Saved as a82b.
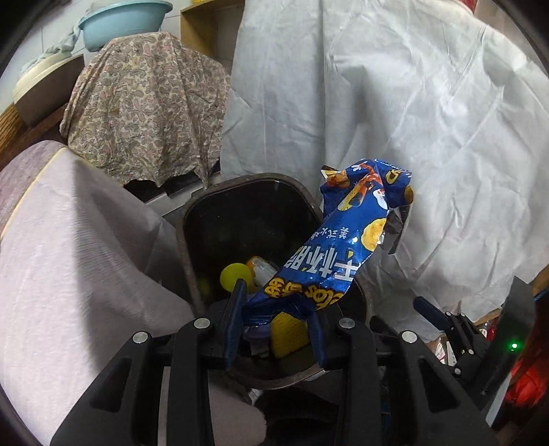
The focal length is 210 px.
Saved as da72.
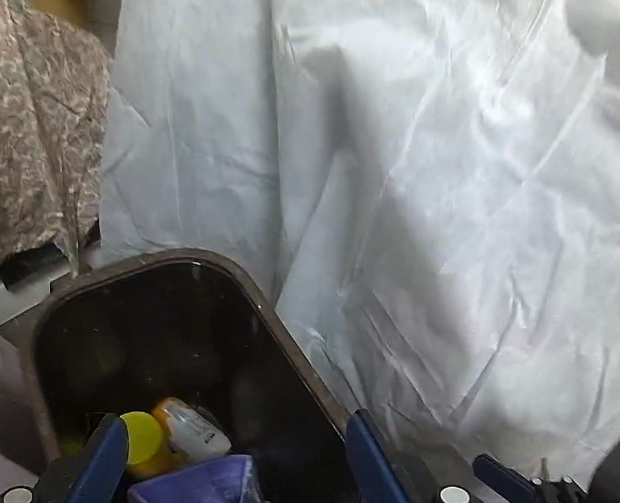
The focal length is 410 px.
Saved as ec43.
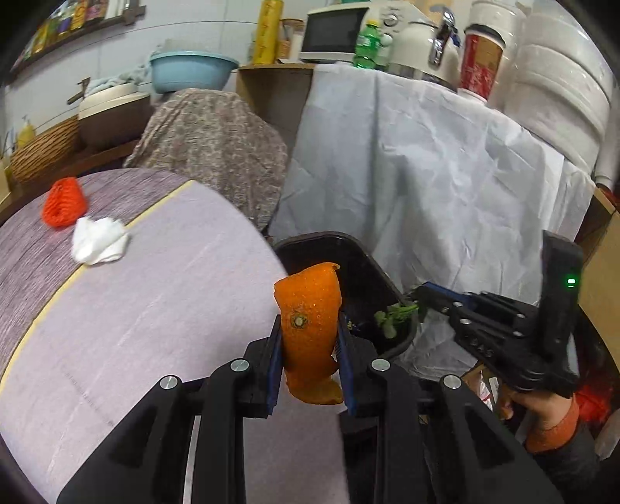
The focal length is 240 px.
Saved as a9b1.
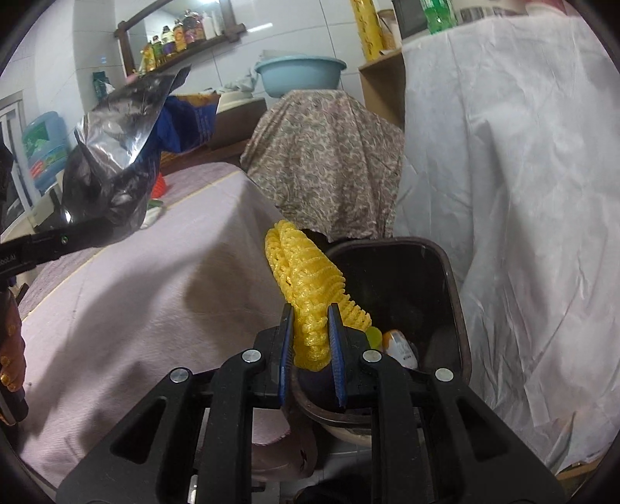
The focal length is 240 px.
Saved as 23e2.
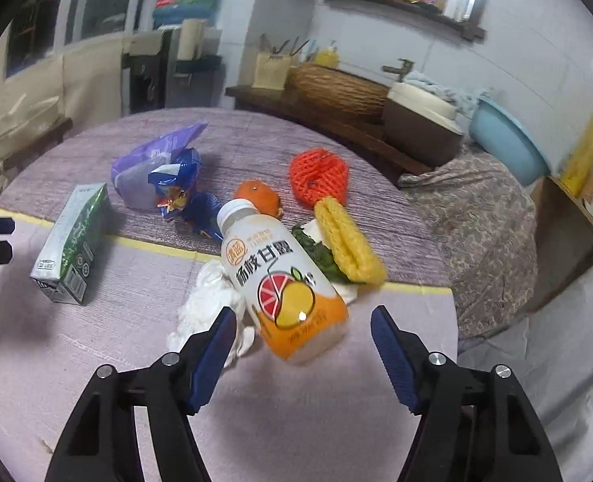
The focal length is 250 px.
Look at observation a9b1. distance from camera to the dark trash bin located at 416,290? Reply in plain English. Somewhere near 41.7 cm.
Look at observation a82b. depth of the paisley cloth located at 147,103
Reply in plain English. Maybe 45.0 cm.
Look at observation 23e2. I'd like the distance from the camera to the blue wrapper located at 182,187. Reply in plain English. Maybe 17.7 cm.
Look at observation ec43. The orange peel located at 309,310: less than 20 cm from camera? yes
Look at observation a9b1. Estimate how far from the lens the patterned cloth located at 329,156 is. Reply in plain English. 72.7 cm or so.
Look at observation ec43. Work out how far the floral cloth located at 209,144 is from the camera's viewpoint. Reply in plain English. I'd say 64.0 cm.
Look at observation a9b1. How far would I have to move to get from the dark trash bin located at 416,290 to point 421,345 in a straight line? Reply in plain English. Best guess: 13.0 cm.
